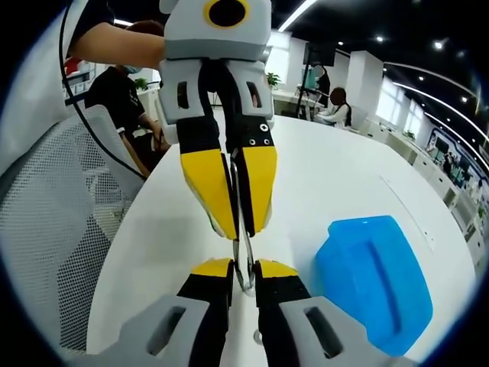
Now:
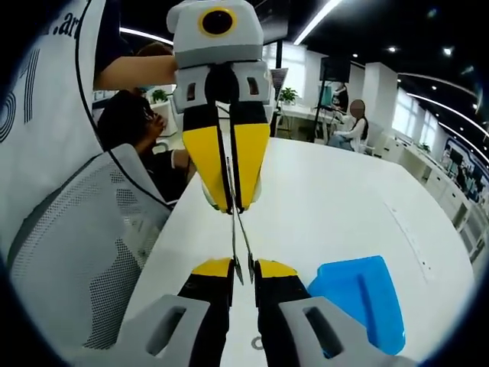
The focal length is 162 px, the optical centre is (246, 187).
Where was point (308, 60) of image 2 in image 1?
[292, 46]
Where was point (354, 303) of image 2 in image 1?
[368, 272]
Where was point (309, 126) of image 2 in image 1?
[291, 110]
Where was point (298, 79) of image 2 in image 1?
[281, 65]
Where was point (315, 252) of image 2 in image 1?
[316, 216]
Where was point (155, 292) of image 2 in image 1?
[125, 273]
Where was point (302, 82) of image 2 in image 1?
[286, 69]
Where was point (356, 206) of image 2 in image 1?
[350, 173]
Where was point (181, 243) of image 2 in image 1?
[156, 212]
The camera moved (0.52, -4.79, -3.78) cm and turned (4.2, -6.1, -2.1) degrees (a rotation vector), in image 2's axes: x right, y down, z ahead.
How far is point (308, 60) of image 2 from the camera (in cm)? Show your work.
Same point in image 1: (292, 46)
Lens distortion: too large to triangulate
Depth by eye: about 299.0 cm
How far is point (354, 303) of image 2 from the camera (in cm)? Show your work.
Same point in image 1: (368, 272)
Lens distortion: too large to triangulate
Depth by eye: about 15.2 cm
